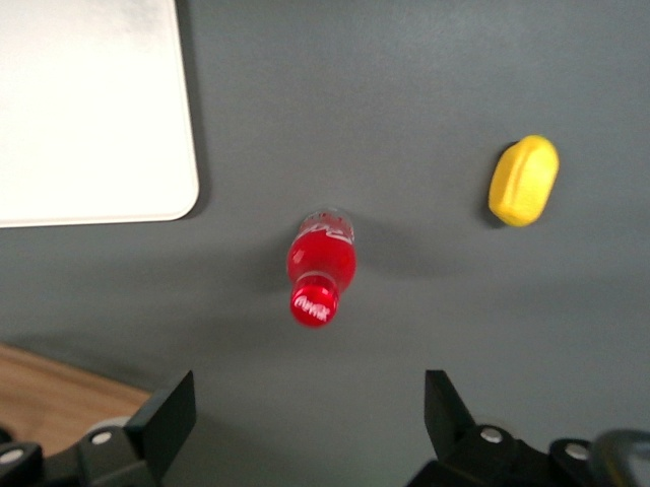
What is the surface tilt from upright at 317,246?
17°
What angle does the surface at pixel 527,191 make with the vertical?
76°
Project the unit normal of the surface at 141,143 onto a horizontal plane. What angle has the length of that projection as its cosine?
89°
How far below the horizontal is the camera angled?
75°
